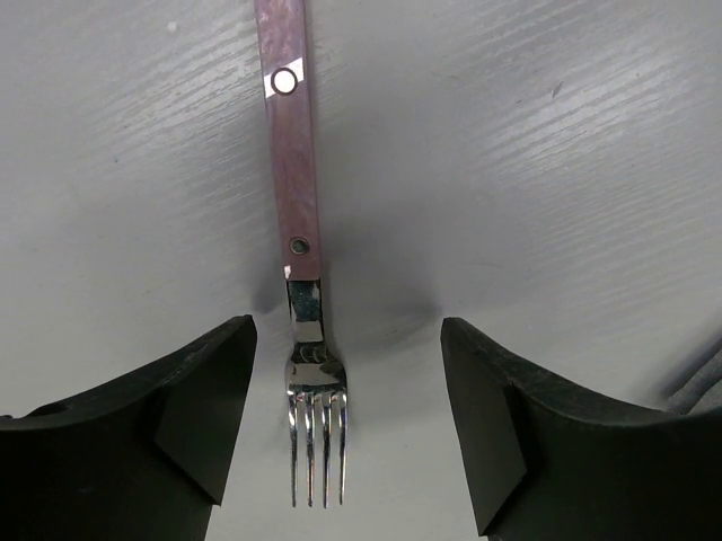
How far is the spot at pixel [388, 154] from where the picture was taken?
~5.2 in.
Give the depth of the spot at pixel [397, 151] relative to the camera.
~5.1 in.
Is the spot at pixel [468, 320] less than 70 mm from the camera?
Nope.
